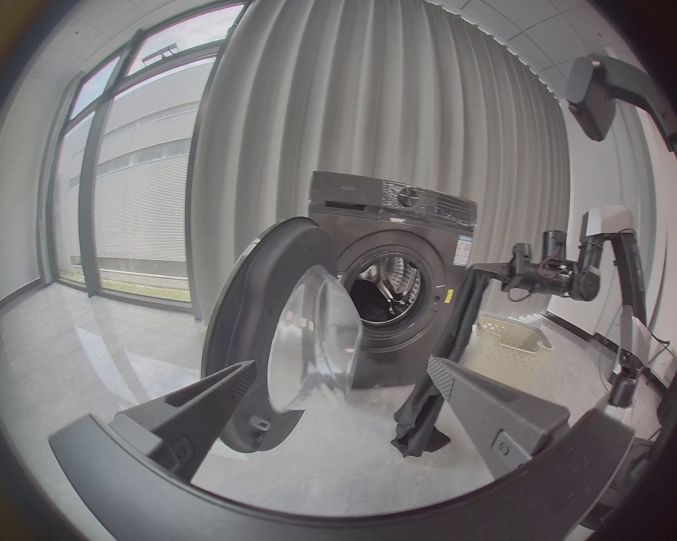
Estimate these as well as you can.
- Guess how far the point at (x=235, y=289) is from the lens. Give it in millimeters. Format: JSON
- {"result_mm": 172}
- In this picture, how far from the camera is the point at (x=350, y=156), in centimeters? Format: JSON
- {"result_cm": 85.6}
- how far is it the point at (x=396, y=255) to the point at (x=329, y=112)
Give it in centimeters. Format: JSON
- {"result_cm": 80.8}
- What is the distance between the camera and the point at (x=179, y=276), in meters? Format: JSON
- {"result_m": 1.111}
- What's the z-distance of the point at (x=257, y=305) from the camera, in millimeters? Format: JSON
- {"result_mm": 183}
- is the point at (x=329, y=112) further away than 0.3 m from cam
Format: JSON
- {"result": true}
